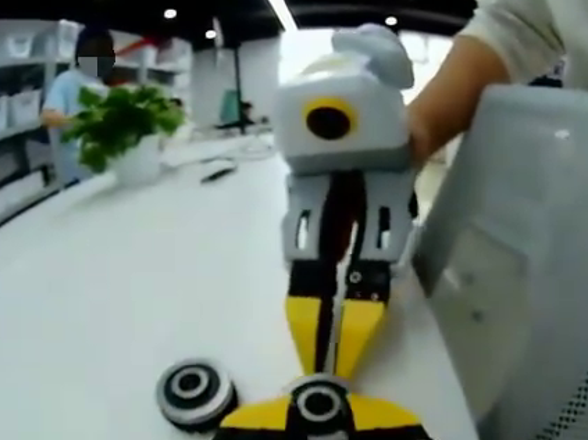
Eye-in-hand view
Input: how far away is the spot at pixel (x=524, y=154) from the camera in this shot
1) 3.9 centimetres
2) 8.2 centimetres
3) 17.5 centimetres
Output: 3)
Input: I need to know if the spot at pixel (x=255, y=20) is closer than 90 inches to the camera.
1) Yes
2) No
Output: 2)
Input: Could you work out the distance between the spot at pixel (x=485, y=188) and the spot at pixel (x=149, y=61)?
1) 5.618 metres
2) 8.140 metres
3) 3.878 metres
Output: 3)
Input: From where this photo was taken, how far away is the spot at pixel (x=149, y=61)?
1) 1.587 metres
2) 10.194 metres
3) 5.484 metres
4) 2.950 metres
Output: 4)
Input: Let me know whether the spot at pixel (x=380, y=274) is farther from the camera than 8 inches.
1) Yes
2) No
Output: 2)
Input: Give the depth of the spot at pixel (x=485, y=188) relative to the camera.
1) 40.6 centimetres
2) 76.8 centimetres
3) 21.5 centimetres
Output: 3)
